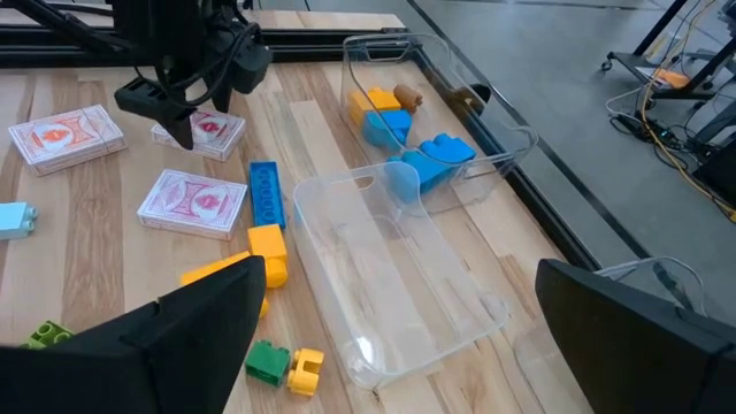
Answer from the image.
How far is the fingertip position from the small blue toy at 18,213 in mm? Tell me briefly.
414 millimetres away.
The gripper must shift which way to line up with the blue brick at 269,212, left or right? Tell me briefly.
Should be left.
how much further forward from the fingertips to the blue brick at 269,212
Use mm. Tell me briefly.
288 millimetres in the pointing direction.
